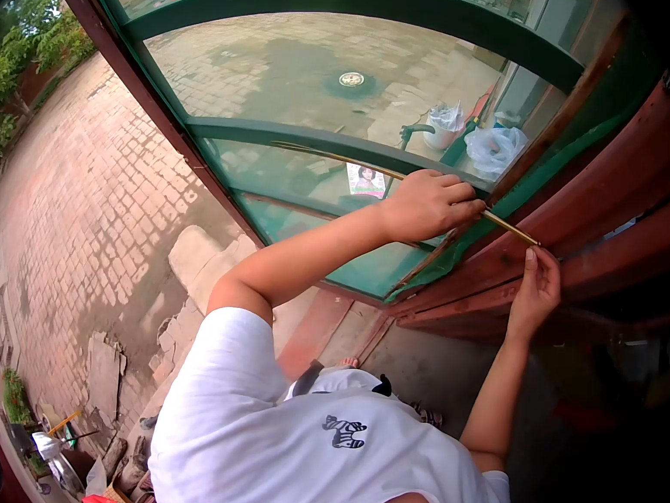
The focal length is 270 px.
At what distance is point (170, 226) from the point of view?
82.57 inches

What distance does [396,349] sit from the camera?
144.4 cm

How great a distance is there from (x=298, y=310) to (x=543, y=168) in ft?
4.972

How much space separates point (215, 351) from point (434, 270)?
19.55 inches

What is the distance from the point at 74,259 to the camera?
2.168 meters

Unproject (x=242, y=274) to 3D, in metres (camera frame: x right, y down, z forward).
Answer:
(-0.111, 0.027, 0.307)

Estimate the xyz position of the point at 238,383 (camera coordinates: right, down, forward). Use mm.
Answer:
(-79, 110, 191)

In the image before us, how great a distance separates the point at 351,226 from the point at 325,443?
9.36 inches

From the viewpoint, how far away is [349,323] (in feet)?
4.911

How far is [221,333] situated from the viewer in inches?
9.04

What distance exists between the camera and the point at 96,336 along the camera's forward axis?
5.949 ft

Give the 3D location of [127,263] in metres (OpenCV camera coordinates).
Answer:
(-2.046, 0.101, 2.039)

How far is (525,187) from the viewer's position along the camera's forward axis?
0.752ft

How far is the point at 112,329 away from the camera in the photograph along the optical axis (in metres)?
1.836

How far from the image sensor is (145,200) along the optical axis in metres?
2.245
